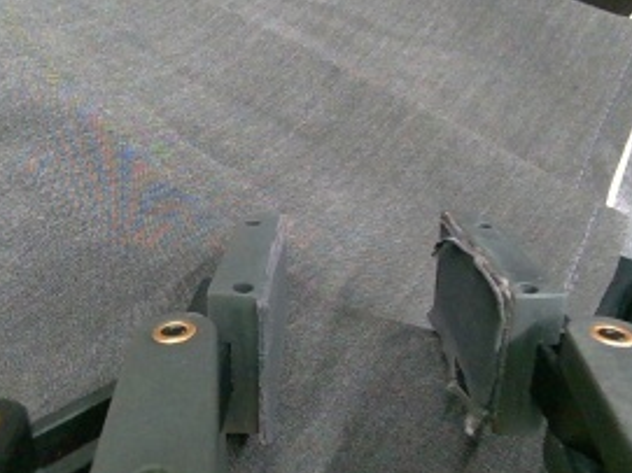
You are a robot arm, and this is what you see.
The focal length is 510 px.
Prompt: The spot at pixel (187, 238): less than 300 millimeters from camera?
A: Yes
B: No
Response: A

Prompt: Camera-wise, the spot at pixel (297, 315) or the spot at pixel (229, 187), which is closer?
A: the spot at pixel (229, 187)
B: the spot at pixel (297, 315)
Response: B

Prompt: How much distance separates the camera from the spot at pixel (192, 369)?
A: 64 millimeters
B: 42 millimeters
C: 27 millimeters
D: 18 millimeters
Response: A

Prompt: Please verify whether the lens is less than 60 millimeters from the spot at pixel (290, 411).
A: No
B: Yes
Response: A

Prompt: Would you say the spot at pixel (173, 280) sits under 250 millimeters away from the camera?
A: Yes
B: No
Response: A

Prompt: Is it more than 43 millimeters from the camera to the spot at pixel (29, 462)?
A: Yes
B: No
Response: A

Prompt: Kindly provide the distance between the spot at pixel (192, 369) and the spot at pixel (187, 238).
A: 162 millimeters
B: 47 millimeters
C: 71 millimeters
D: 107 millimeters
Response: C

